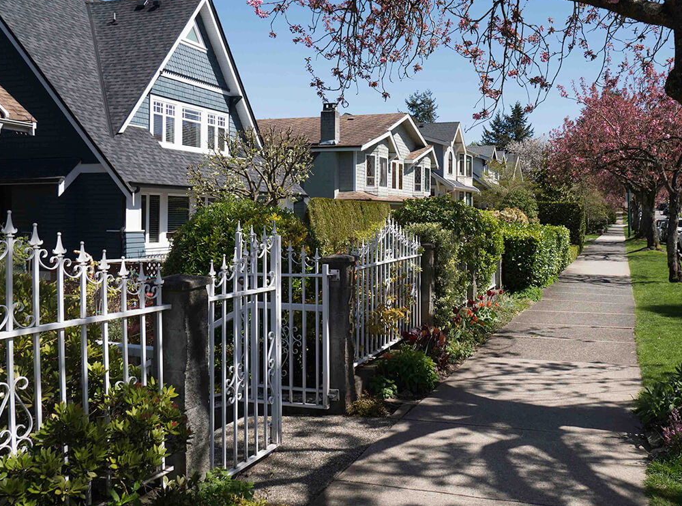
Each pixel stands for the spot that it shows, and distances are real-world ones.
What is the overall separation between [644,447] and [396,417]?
7.67ft

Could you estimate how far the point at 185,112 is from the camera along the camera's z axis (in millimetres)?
22608

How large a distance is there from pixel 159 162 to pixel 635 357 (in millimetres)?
14851

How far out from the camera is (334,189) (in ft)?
119

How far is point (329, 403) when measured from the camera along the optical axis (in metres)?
7.16

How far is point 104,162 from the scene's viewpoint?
61.0ft

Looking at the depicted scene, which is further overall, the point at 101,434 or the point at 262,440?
the point at 262,440

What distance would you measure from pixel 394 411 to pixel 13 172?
632 inches

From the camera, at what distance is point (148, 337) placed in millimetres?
6159

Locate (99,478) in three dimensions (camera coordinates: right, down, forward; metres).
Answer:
(-1.40, 1.30, 4.00)

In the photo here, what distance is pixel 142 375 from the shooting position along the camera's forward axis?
164 inches

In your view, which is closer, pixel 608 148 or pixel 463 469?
pixel 463 469

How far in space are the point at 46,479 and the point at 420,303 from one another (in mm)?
7599

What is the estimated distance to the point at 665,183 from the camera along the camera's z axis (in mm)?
22042

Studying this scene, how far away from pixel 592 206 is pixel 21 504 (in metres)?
62.2

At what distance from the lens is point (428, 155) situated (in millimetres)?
47922

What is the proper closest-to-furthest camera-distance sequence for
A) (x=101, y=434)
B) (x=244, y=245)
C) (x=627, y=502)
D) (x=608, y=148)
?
(x=101, y=434)
(x=627, y=502)
(x=244, y=245)
(x=608, y=148)

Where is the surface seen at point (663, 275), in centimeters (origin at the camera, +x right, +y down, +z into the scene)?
(1049, 72, 2220)

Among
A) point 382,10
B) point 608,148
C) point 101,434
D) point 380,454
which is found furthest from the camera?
point 608,148

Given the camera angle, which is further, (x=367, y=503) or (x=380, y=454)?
(x=380, y=454)

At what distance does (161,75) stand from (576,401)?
17.6m

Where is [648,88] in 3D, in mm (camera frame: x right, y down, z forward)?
(12029, -6449, 26736)

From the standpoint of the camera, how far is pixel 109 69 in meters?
21.8
